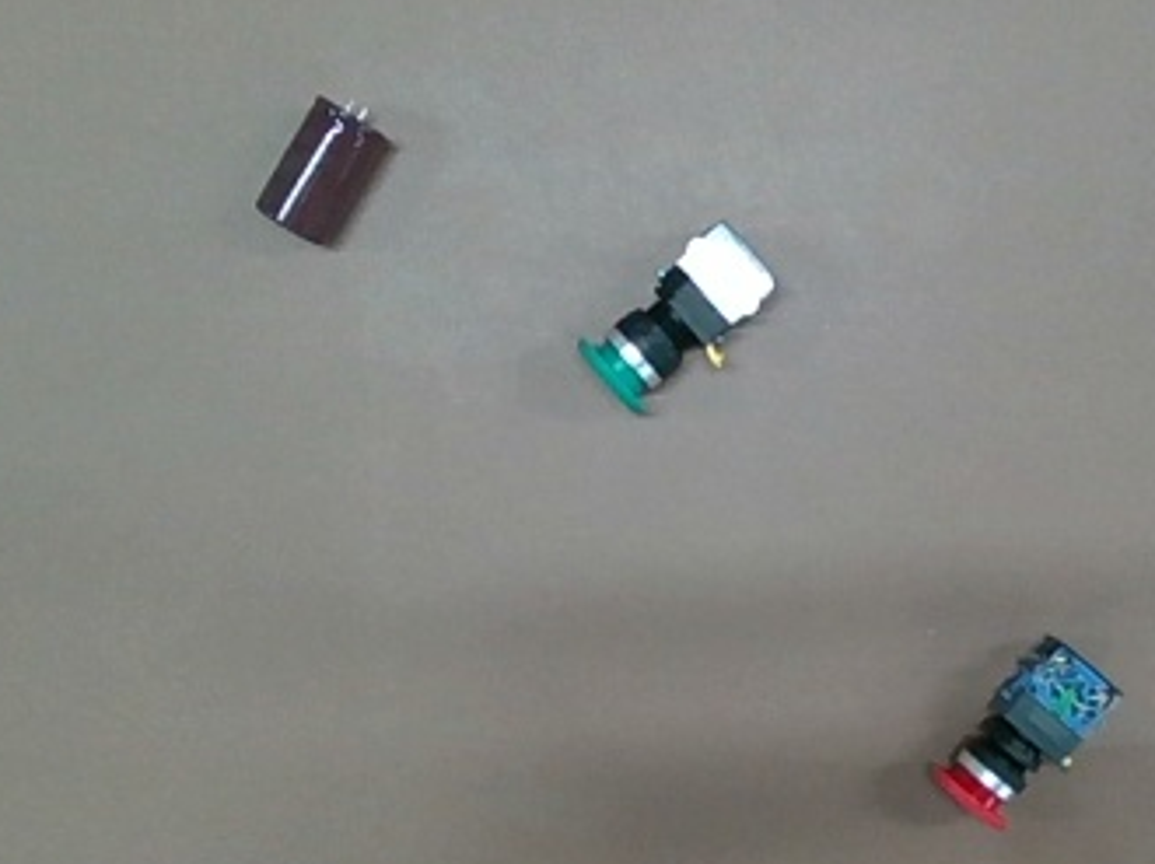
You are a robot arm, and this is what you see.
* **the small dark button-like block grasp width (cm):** 3.2
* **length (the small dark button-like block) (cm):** 5.3
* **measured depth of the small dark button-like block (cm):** 52.3
